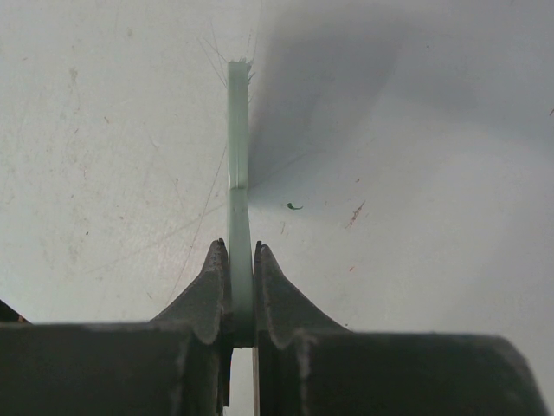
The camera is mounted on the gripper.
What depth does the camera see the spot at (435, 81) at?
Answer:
250 mm
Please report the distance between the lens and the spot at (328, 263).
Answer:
285 mm
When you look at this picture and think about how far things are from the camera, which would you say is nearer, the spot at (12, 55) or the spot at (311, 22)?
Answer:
the spot at (311, 22)
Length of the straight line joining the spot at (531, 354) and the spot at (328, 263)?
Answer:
142 mm
